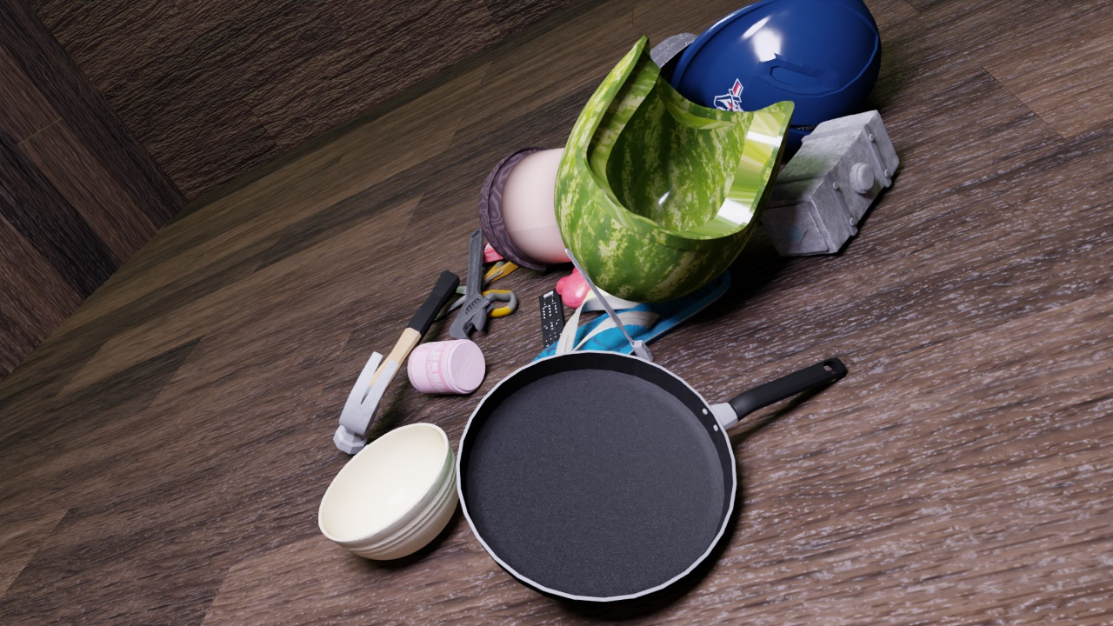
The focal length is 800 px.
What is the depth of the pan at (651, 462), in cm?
67.4
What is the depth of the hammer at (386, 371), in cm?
108.1
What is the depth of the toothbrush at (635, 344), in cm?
80.6
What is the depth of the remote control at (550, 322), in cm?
103.1
